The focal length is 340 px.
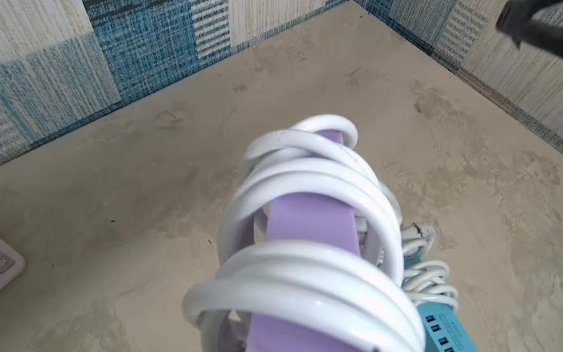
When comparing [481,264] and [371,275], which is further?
[481,264]

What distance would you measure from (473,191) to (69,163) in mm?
572

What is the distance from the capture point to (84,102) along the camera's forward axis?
1.600 ft

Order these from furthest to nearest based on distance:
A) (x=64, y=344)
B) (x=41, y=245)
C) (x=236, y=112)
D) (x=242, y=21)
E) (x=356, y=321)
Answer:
(x=242, y=21), (x=236, y=112), (x=41, y=245), (x=64, y=344), (x=356, y=321)

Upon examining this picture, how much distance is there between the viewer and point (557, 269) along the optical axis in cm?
44.2

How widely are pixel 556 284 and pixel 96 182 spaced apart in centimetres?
62.6

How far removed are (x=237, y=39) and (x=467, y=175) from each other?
45.5cm

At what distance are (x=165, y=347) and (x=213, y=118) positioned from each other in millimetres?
298

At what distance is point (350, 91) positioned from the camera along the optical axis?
0.58m

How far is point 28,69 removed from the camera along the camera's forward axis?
416 millimetres

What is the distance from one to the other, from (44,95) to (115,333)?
0.938ft

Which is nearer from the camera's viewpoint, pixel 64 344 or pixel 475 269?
pixel 64 344

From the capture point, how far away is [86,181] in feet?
1.48

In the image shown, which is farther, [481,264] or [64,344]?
[481,264]

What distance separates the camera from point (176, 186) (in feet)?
1.51

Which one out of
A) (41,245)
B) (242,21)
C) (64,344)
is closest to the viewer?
(64,344)

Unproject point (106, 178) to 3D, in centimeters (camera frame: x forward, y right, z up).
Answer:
(45.6, -22.2, -0.3)

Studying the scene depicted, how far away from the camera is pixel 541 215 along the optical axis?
48.6cm

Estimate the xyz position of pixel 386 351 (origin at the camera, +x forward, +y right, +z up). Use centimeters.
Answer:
(7.4, 2.4, -3.7)

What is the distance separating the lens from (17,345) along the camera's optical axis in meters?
0.35

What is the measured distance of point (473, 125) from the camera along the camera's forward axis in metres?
0.57

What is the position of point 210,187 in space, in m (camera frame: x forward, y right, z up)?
(0.462, -0.093, -0.015)

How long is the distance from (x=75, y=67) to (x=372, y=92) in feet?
1.46
